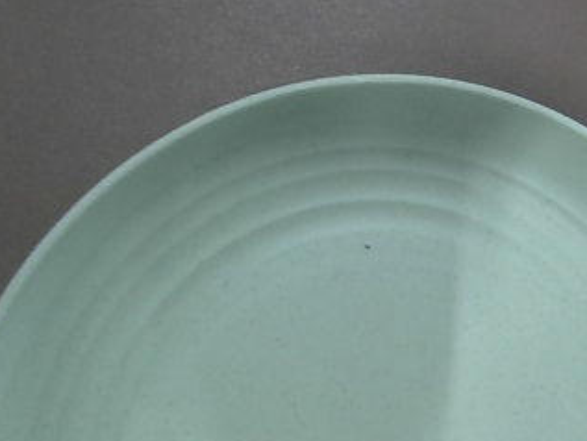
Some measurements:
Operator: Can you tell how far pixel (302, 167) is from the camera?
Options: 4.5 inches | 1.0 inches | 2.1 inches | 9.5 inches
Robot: 9.5 inches
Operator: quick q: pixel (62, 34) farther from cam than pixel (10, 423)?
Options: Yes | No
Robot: Yes
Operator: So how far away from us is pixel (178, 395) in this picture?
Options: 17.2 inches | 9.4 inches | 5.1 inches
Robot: 9.4 inches
